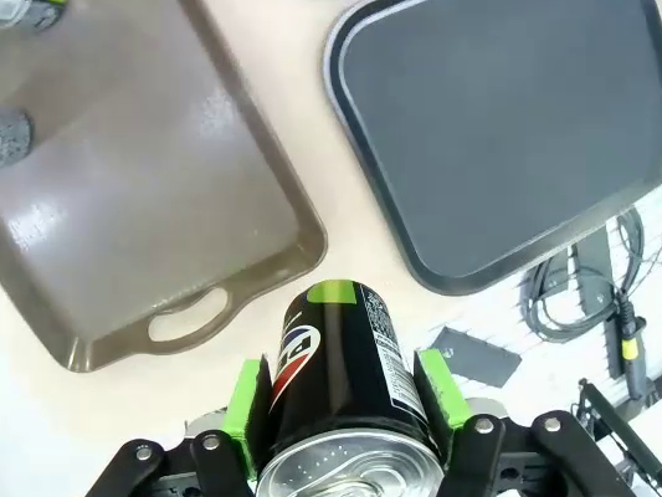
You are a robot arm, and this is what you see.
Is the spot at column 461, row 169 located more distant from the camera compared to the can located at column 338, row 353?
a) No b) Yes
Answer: b)
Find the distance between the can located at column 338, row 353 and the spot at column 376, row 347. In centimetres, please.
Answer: 1.3 cm
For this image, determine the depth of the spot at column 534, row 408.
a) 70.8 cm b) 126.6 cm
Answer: a)
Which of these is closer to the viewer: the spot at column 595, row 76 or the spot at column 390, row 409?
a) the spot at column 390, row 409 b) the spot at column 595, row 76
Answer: a)
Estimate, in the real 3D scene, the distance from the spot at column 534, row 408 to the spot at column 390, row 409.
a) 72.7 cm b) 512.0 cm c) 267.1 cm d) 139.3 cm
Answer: a)
